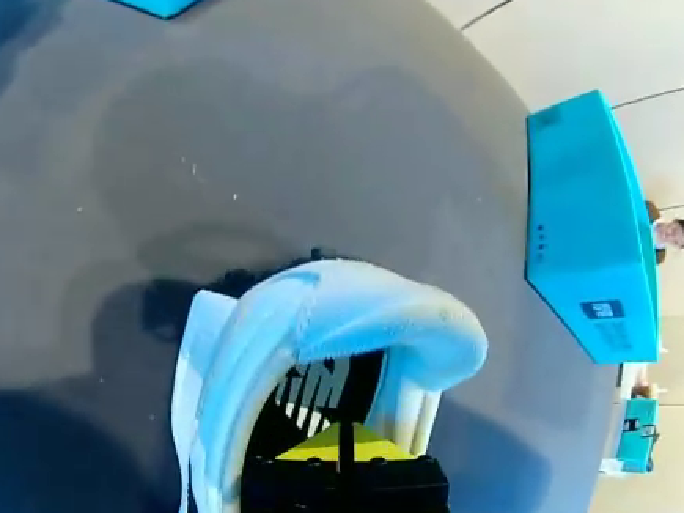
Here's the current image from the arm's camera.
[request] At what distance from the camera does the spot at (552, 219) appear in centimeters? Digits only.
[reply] 32.8
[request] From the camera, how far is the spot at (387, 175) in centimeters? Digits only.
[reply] 23.7
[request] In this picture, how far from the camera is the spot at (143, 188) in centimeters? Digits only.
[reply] 14.6
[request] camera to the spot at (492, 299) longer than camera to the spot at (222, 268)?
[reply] Yep
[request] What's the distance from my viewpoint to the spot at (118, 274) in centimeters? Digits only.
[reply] 13.2
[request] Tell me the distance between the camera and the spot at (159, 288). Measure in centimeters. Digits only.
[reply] 14.2
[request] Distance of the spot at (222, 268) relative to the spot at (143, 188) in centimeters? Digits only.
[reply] 6.1
